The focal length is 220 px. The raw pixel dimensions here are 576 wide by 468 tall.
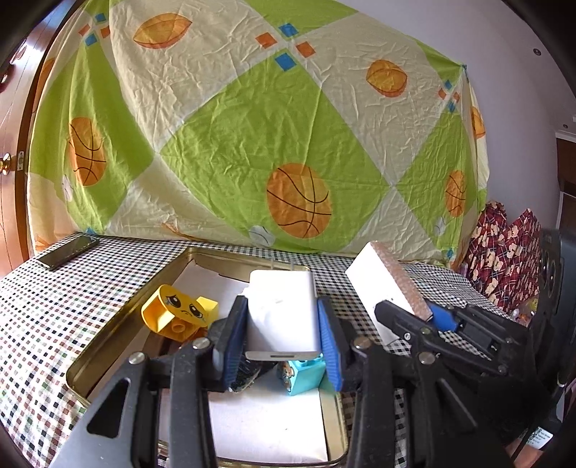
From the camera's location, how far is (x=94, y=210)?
353 millimetres

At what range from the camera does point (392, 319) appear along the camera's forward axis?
0.435ft

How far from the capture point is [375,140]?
443mm

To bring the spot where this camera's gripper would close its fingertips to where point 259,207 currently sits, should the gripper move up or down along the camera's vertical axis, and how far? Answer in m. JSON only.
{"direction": "up", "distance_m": 0.114}

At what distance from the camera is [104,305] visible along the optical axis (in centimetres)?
21.5

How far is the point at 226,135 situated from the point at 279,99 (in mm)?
130

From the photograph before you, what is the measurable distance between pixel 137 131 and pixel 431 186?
0.762 metres

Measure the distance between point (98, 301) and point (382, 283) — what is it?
335 millimetres

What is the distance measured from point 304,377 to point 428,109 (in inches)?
27.79

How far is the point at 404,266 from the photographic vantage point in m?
0.556

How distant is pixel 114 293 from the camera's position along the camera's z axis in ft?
0.796

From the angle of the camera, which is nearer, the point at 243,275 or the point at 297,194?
the point at 243,275

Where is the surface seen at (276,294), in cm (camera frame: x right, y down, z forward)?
(-0.3, 2.5, 11.2)

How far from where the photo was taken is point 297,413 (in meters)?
0.146

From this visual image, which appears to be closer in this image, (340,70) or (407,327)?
(407,327)

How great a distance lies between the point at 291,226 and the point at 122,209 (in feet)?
1.259

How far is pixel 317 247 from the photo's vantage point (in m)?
0.514

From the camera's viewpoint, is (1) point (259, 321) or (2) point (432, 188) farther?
(2) point (432, 188)

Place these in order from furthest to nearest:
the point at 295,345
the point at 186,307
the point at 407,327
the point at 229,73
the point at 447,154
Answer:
the point at 447,154, the point at 229,73, the point at 186,307, the point at 407,327, the point at 295,345

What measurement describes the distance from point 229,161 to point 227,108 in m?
0.110

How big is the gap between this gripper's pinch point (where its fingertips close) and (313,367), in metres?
0.074

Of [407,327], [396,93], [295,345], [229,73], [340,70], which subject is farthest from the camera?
[396,93]

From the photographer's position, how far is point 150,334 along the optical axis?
165 millimetres

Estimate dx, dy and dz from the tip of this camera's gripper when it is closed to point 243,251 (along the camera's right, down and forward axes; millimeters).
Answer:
(-82, -24, 349)

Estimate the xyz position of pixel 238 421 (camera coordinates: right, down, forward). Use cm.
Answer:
(-3.4, 13.6, 12.8)

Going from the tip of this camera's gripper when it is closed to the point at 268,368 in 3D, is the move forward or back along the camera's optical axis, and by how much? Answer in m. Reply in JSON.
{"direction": "forward", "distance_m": 0.050}

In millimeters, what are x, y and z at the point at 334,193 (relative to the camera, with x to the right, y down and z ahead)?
(116, -116, 467)
